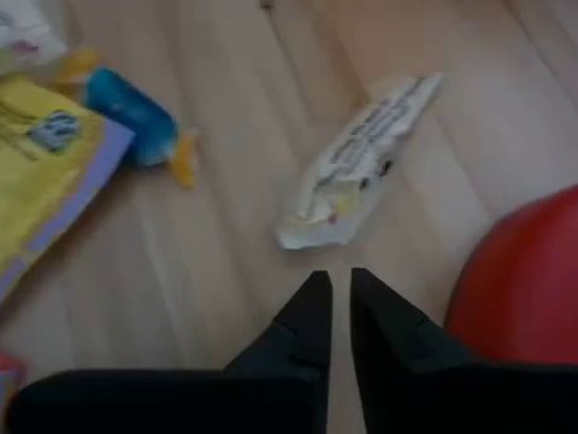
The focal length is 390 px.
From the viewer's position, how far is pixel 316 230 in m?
0.12

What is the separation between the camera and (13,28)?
110 mm

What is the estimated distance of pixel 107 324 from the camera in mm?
108

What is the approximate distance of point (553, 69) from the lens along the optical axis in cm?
17.1

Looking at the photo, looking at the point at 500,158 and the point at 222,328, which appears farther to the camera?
the point at 500,158

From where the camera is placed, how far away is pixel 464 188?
143 mm

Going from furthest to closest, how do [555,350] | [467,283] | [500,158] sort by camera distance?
[500,158], [467,283], [555,350]

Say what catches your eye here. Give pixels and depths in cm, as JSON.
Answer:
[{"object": "pale bar", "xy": [359, 157], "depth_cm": 12.9}]

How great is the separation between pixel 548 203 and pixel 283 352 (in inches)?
4.36

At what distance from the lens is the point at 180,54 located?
5.52 inches

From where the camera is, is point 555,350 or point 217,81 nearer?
point 555,350

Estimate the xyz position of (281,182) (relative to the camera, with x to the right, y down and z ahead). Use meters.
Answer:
(-0.003, -0.011, 0.131)

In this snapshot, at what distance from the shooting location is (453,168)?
14.5 cm

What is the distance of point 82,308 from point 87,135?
4.9cm

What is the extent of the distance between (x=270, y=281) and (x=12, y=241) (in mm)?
70

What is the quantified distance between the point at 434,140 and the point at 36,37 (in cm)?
13.5

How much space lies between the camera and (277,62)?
147 millimetres

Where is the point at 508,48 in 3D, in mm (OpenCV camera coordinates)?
(97, -74, 170)
